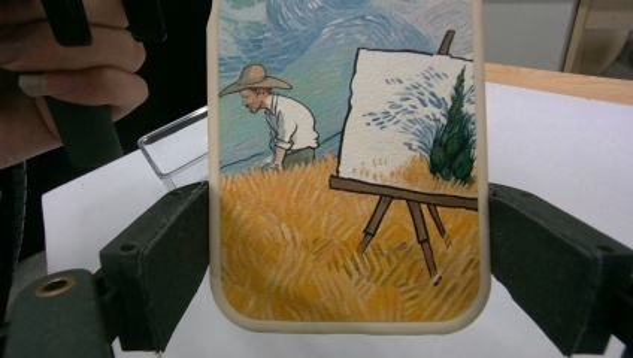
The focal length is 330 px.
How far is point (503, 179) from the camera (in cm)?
26.7
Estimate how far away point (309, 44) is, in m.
0.087
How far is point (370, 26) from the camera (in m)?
0.087
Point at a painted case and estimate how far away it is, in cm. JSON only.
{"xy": [348, 167], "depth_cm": 8.6}
